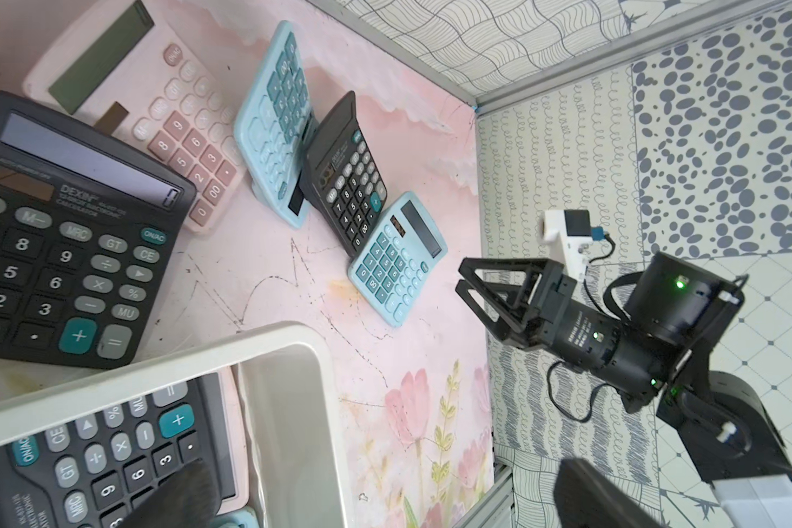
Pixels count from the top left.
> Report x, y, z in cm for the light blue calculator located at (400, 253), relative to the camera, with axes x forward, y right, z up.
(50.4, 2.2, 2.9)
